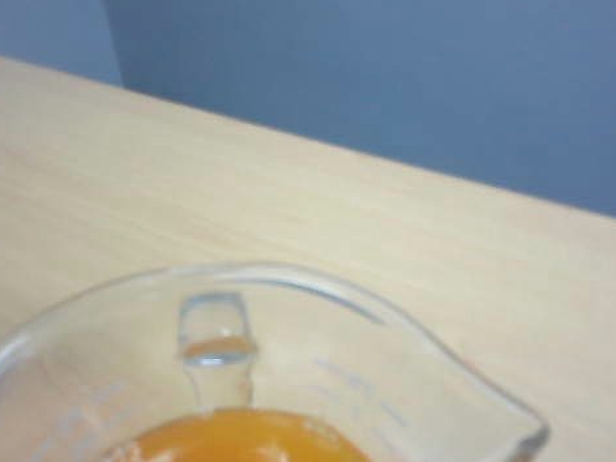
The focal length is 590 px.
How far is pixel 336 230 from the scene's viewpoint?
0.49 m

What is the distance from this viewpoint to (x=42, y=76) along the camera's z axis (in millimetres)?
783

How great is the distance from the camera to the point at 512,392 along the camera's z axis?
352 mm

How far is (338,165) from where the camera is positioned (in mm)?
576

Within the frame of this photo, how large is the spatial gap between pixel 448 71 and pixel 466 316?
4.007 feet

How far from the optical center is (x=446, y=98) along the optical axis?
155.1 cm

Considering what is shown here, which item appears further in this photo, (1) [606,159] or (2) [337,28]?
(2) [337,28]

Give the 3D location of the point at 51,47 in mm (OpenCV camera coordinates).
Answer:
(-883, -630, 2082)

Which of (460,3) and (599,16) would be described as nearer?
(599,16)

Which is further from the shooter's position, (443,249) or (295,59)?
(295,59)

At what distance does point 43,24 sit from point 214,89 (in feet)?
1.99

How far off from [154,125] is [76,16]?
174.1cm

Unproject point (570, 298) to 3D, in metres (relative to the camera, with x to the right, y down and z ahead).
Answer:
(0.184, 0.047, 0.416)

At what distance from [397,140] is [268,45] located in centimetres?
49.3

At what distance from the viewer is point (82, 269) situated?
457 mm

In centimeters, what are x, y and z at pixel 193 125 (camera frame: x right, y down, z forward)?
(-12.5, -11.5, 65.5)

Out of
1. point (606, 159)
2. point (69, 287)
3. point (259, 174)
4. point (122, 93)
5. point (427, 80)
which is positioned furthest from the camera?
point (427, 80)

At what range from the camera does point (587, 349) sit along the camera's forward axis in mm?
377

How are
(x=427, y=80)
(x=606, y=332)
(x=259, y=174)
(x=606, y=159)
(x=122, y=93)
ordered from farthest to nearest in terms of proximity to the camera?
(x=427, y=80) → (x=606, y=159) → (x=122, y=93) → (x=259, y=174) → (x=606, y=332)

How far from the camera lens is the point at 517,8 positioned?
4.407 feet

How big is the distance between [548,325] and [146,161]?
1.308ft

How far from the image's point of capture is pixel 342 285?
1.422 ft

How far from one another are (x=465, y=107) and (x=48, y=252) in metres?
1.26
